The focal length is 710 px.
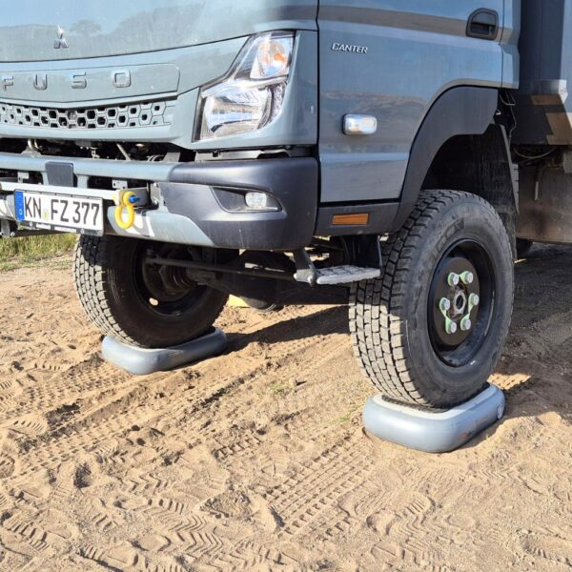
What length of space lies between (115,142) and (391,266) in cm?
123

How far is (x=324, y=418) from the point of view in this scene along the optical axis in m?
3.45

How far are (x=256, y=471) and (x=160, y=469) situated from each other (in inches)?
15.8

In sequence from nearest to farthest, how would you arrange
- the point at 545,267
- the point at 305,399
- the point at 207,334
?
1. the point at 305,399
2. the point at 207,334
3. the point at 545,267

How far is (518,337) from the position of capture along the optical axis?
4.46 meters

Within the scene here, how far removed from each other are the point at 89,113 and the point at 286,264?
1143 mm

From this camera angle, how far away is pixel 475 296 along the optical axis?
130 inches

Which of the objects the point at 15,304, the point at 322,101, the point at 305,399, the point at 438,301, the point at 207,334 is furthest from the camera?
the point at 15,304

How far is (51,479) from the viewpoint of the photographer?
9.37 ft

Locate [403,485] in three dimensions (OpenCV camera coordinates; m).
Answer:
(0.47, 0.79, 2.83)

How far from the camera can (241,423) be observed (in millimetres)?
3393

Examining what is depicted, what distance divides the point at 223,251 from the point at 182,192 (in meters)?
1.15

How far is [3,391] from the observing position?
12.3 feet

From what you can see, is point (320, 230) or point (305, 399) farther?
point (305, 399)

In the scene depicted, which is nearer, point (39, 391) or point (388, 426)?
point (388, 426)

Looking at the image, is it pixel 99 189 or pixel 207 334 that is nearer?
pixel 99 189

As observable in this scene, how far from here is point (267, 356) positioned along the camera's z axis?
430 centimetres

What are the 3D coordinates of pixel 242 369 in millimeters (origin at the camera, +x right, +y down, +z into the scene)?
(-248, 478, 4086)

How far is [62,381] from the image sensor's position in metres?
3.91

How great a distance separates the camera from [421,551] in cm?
241

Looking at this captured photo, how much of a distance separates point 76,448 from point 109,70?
162 centimetres

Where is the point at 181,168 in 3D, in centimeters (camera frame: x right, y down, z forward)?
(-38, -42, 257)

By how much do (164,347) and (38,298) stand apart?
1.95 metres
